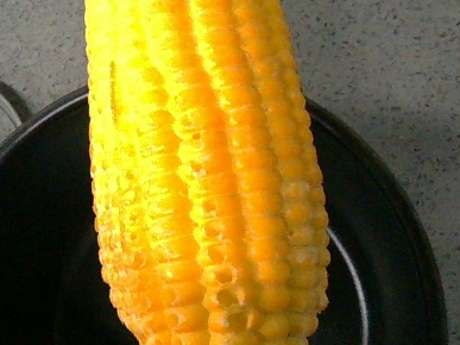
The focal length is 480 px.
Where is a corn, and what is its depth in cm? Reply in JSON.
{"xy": [205, 188], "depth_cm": 8.0}
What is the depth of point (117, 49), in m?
0.09
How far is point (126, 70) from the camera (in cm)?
8.7
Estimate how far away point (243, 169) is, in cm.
8.1
